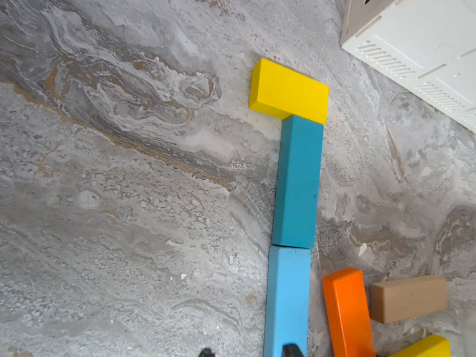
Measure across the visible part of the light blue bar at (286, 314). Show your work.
Physical span: about 3.1 cm
Endpoints: (266, 314), (308, 316)
Apparent span = sqrt((308 - 266)^2 + (316 - 314)^2) = 42 px
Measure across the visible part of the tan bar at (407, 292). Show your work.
Physical span: about 3.4 cm
Endpoints: (405, 278), (411, 318)
Apparent span = sqrt((411 - 405)^2 + (318 - 278)^2) = 40 px
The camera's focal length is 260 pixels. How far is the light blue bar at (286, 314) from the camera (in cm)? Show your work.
Distance from the camera = focal length * physical span / apparent span = 260 * 3.1 / 42 = 19.2 cm
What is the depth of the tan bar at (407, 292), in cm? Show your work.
Distance from the camera = focal length * physical span / apparent span = 260 * 3.4 / 40 = 22.1 cm
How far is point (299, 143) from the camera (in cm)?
19.1
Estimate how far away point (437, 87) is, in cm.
25.2
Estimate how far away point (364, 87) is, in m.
0.24
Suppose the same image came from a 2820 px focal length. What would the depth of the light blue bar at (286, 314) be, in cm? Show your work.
Distance from the camera = focal length * physical span / apparent span = 2820 * 3.1 / 42 = 208.1 cm
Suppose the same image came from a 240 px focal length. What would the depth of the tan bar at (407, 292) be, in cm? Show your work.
Distance from the camera = focal length * physical span / apparent span = 240 * 3.4 / 40 = 20.4 cm
